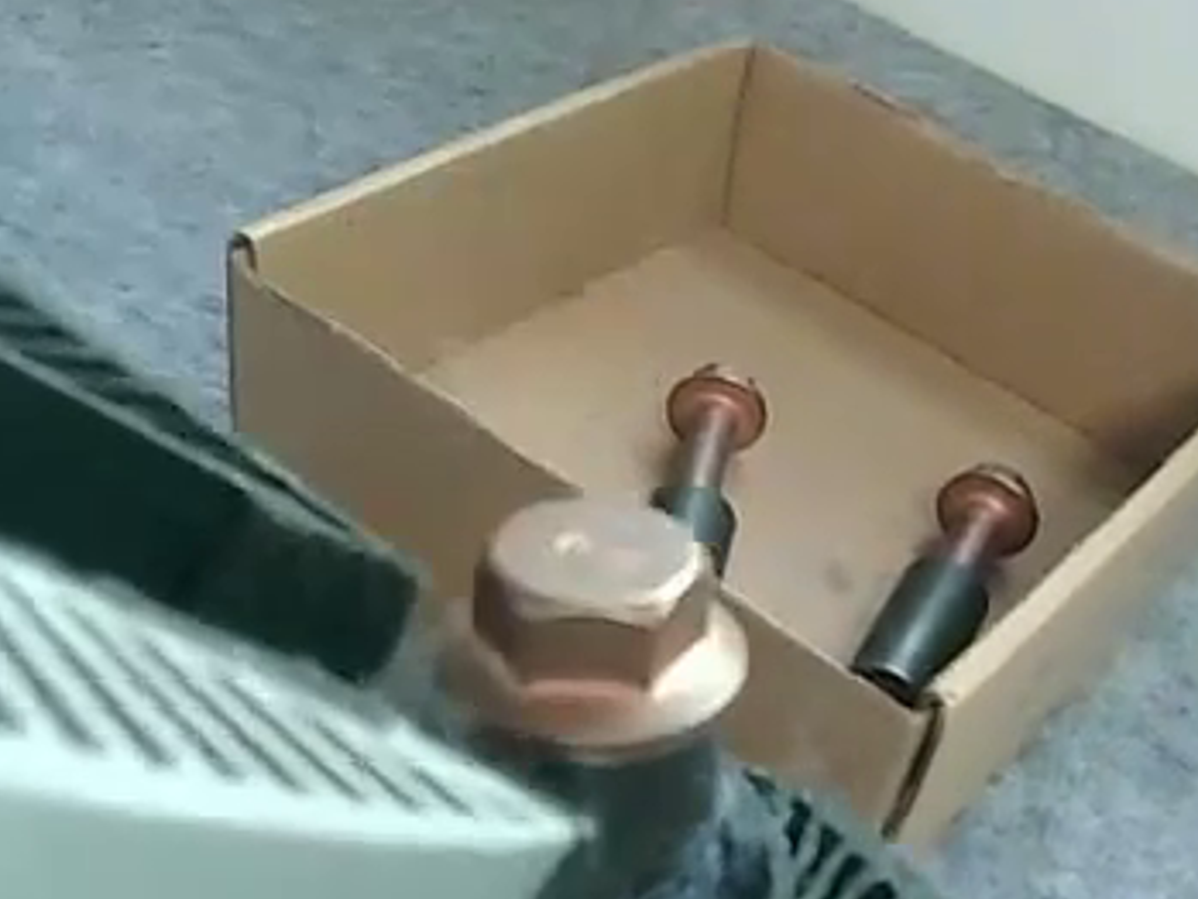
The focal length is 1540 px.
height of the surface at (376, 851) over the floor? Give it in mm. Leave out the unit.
141
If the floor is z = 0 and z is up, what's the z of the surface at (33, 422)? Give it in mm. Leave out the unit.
140
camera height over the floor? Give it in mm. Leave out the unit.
203
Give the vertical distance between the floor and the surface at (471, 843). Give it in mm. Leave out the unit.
136
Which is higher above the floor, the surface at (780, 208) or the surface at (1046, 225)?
surface at (1046, 225)
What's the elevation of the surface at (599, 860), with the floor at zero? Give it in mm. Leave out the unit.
123
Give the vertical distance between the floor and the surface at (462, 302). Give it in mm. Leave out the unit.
16
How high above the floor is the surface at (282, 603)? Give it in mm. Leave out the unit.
125
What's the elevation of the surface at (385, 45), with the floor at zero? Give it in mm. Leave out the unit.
0
